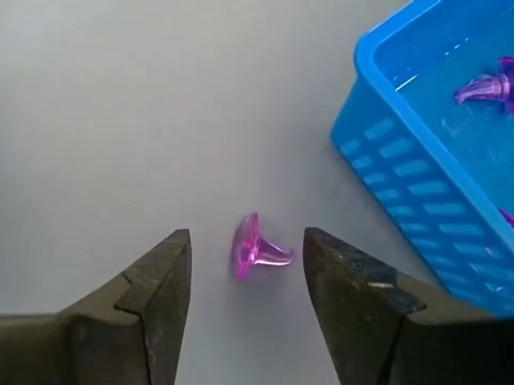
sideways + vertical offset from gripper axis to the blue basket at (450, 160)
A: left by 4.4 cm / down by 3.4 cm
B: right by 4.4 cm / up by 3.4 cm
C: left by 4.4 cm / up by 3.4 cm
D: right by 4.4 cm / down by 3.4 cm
B
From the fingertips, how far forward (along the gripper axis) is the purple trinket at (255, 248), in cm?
1.8 cm
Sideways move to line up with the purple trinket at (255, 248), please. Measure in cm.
right by 0.5 cm
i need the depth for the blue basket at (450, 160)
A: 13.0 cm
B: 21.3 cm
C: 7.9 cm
C
